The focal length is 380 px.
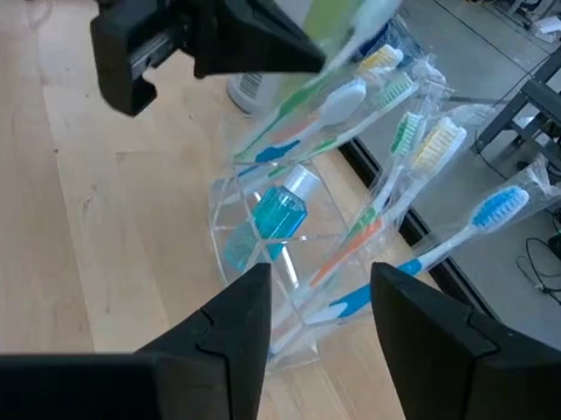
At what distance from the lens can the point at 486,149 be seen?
261.3cm

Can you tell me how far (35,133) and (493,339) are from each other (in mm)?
367

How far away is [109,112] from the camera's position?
36.8 centimetres

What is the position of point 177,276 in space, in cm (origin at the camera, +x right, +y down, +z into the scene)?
(-7.7, 5.0, 28.1)

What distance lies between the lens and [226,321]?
0.069 metres

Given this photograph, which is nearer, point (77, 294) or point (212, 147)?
point (77, 294)

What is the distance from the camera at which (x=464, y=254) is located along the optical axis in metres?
1.752

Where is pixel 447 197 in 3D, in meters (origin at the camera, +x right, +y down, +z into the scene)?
(0.915, -0.070, 2.055)

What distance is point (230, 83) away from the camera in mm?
448

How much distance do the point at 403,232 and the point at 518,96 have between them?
2.415 meters

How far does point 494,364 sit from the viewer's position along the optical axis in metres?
0.054

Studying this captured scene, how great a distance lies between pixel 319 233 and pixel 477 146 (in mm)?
2589

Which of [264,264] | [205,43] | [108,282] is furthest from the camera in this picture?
[108,282]

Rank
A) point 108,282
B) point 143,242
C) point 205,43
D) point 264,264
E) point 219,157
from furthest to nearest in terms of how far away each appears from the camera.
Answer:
point 219,157 > point 143,242 > point 108,282 > point 205,43 > point 264,264

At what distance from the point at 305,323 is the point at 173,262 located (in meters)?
0.116

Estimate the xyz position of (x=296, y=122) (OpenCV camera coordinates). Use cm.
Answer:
(1.1, -5.7, 24.5)

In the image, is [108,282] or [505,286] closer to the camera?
[108,282]

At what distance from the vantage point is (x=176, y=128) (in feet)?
1.274

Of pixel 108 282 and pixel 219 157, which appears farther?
pixel 219 157

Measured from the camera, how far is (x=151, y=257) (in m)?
0.284

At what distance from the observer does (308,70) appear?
0.241 meters

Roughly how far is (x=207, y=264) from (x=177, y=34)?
165mm

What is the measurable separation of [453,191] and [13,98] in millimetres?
2157
